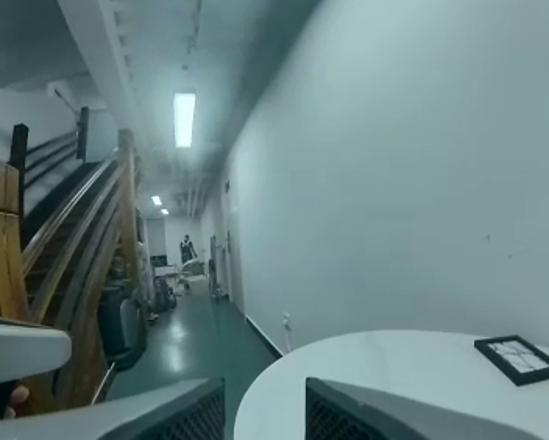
nearer the camera, point (322,323) or point (301,264) - Point (322,323).
point (78,336) depth (from camera) - 1001 millimetres.
true distance point (456,91) to point (322,323) - 1077 millimetres.
point (131,220) camera distance - 2266 millimetres.
point (91,383) vs point (248,342) nearer camera - Point (91,383).
point (456,91) z distance from camera - 508 millimetres.
